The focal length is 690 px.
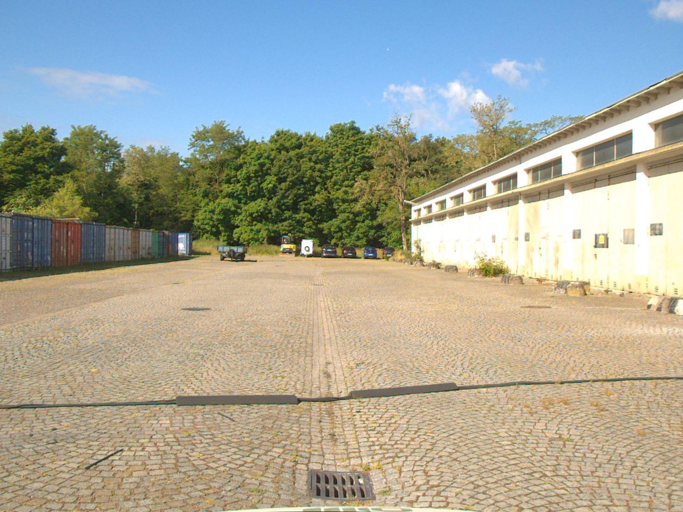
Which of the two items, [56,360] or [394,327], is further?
[394,327]

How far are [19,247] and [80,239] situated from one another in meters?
8.89

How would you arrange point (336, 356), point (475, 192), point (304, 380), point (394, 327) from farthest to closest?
1. point (475, 192)
2. point (394, 327)
3. point (336, 356)
4. point (304, 380)

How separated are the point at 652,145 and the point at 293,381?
53.7 ft

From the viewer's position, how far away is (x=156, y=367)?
8459 mm

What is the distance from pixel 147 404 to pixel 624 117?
1956 cm

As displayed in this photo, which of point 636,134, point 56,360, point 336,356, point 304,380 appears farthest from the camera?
point 636,134

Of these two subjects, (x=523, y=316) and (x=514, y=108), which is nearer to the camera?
(x=523, y=316)

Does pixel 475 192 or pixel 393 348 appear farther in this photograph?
pixel 475 192

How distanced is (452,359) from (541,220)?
73.5 feet

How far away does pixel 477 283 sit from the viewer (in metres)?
26.4

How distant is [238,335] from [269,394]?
4.55 metres

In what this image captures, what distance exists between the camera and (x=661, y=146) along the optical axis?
19.0 m

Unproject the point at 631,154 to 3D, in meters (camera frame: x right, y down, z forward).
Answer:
(8.65, -2.89, 20.79)

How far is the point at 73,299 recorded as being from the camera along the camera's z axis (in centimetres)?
1892

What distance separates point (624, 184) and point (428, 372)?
1631cm

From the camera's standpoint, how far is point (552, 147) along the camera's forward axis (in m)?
28.5

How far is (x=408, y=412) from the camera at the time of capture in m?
6.51

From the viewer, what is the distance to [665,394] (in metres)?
7.09

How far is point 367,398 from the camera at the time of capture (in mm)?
7206

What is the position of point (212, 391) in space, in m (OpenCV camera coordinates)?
(-1.37, 1.37, 7.28)

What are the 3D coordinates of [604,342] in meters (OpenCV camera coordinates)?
(3.96, 1.25, 10.51)

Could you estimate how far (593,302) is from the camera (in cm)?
1740
